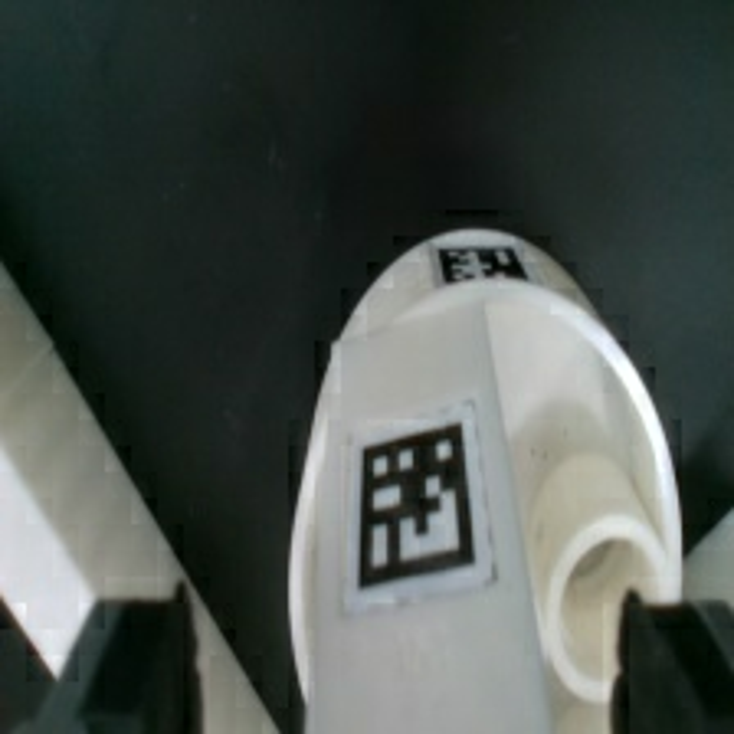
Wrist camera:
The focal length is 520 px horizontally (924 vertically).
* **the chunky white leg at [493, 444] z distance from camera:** 9.5 cm.
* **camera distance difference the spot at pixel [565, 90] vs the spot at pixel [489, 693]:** 6.5 cm.
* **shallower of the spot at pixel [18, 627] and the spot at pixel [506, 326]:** The spot at pixel [506, 326].
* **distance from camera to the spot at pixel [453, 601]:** 8.0 cm.
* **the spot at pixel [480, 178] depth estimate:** 14.2 cm.
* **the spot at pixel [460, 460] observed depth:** 9.4 cm.
